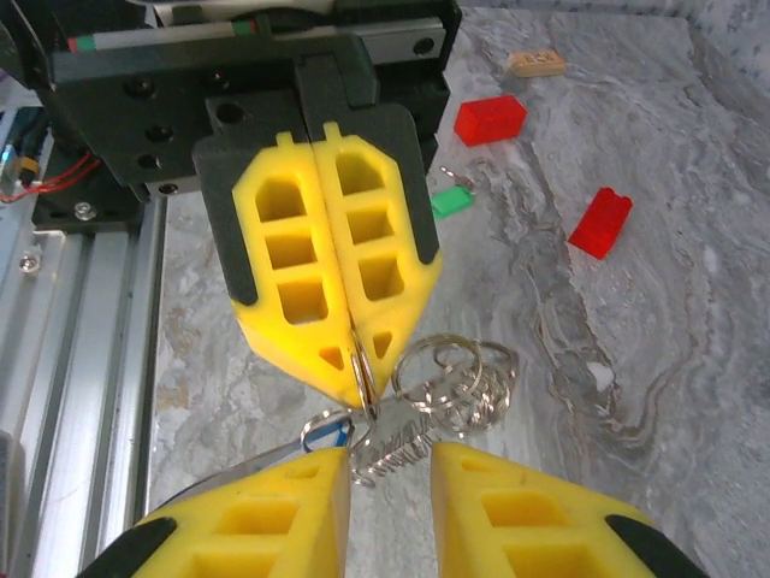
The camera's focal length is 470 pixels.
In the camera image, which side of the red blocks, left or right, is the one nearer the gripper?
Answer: Left
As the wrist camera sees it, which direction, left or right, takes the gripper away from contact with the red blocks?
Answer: Left
